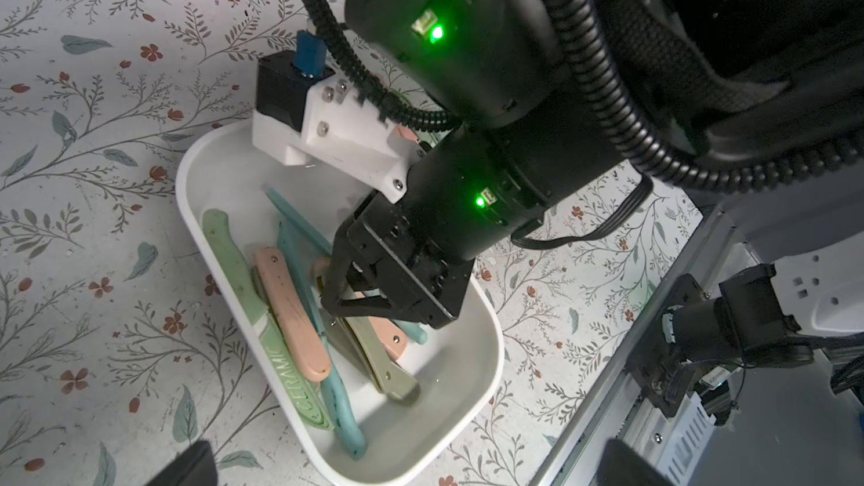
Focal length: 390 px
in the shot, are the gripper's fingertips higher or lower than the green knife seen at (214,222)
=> lower
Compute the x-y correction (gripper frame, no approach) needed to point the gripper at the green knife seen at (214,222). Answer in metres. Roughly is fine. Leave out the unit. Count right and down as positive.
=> -0.14, 0.03
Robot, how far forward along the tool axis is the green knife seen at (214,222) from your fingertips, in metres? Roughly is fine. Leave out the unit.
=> 0.20
